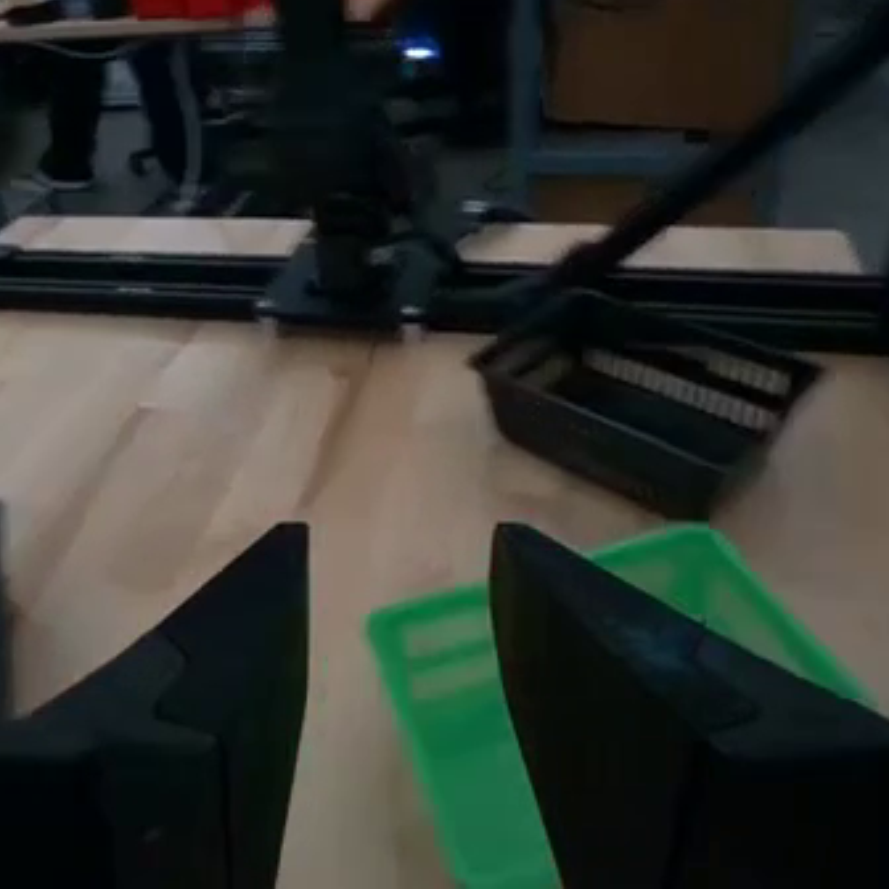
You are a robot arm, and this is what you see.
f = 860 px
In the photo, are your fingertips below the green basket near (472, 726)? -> no
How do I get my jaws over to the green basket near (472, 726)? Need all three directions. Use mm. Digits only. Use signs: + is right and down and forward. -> 47, 186, 196
